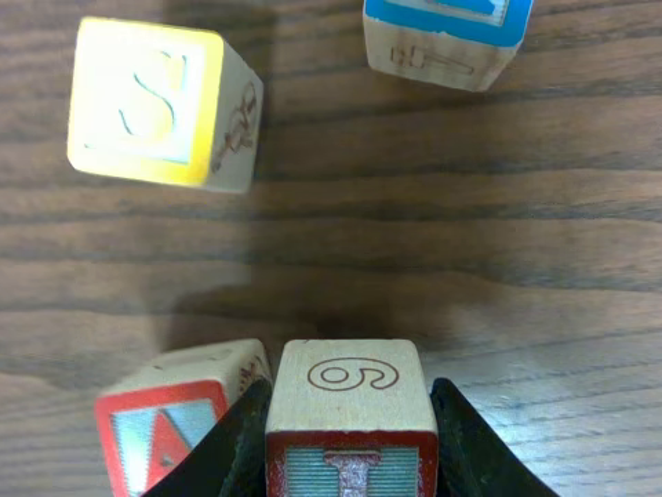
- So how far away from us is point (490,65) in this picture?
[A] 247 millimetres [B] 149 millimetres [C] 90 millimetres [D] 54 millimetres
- C
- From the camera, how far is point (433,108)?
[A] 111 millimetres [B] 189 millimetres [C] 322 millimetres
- A
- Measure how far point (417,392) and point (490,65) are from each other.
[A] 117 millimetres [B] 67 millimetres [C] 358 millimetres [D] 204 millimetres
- B
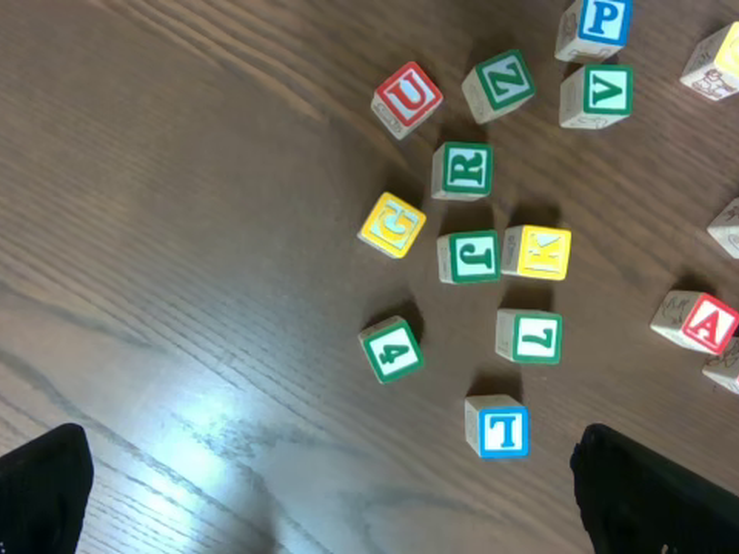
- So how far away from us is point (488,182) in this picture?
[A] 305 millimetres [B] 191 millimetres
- A
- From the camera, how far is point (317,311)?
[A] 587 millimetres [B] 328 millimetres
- B
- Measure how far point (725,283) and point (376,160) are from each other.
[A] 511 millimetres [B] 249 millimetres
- B
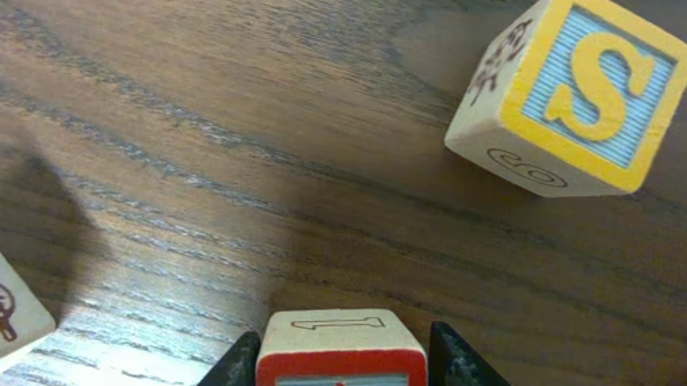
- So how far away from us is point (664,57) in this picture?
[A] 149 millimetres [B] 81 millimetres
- B
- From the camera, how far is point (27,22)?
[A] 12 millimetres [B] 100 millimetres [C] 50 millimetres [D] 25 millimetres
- B
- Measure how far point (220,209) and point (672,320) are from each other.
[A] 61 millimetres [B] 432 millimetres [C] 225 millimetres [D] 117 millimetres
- D
